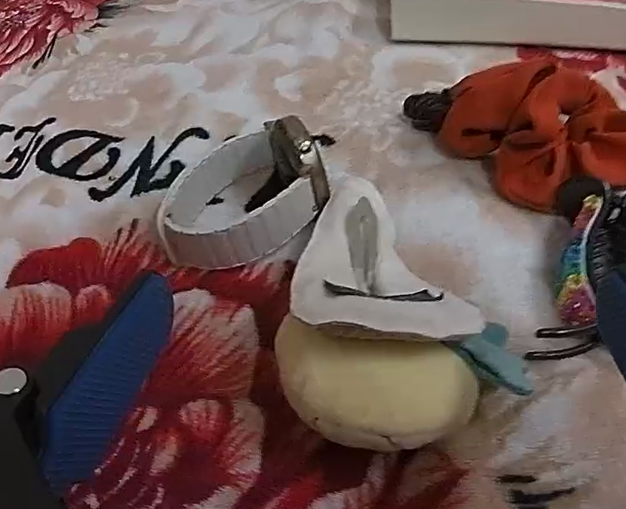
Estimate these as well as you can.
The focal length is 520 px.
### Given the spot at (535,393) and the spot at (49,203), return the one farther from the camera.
That's the spot at (49,203).

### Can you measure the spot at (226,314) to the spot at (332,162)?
They're about 9.6 cm apart.

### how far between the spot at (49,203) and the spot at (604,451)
roughly 25.1 cm

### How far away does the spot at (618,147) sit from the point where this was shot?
19.2 cm, roughly.

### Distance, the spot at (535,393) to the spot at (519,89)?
Roughly 12.4 cm.

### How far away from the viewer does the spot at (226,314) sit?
The camera is 18.6 cm from the spot at (226,314).

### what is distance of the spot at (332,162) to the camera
The depth is 24.3 cm.

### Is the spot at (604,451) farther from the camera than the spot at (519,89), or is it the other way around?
Farther: the spot at (519,89)

